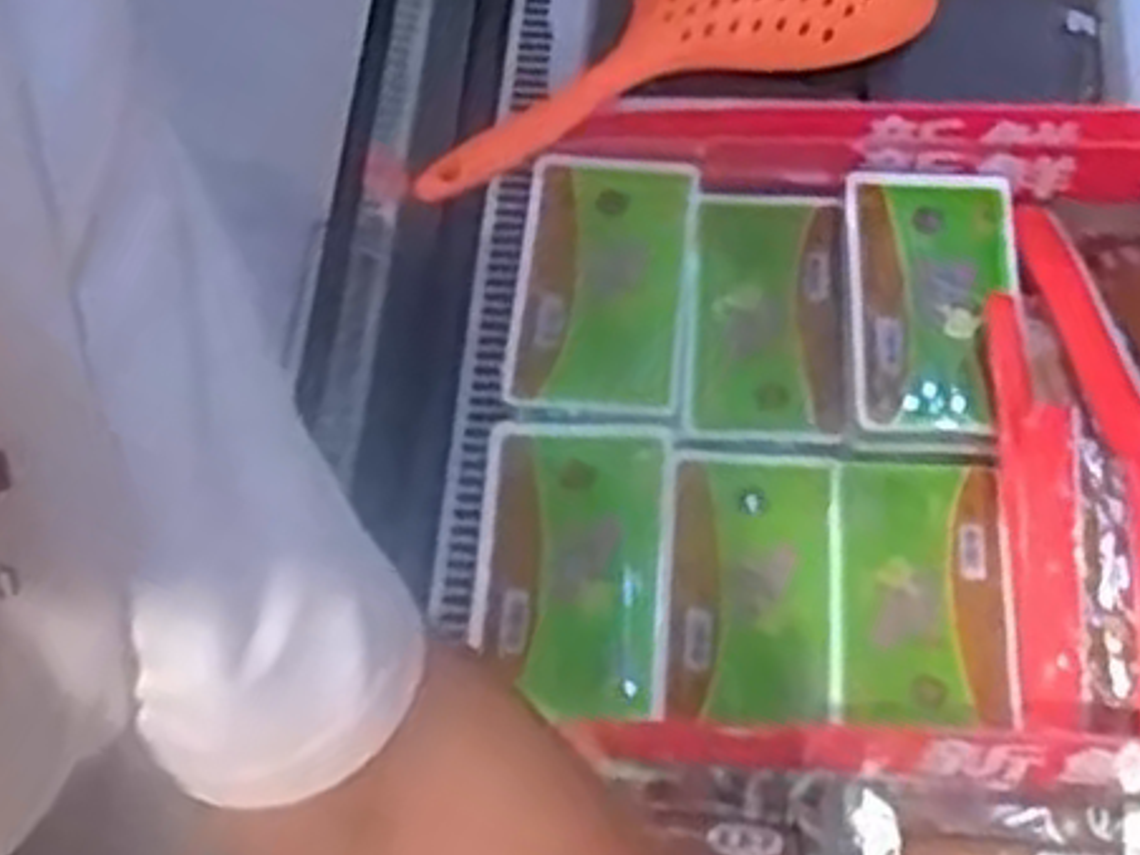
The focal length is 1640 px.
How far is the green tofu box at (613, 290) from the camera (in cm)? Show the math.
Endpoints: (611, 162), (589, 420)
True size ~ 13.5 cm
Size in the image = sqrt((611 - 589)**2 + (420 - 162)**2) = 259 px
Distance = focal length * true size / size in the image = 1640 * 13.5 / 259 = 85.5 cm
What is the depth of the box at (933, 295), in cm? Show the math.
Endpoints: (931, 179), (931, 444)
True size ~ 13.8 cm
Size in the image = 444 - 179 = 265 px
Distance = focal length * true size / size in the image = 1640 * 13.8 / 265 = 85.4 cm
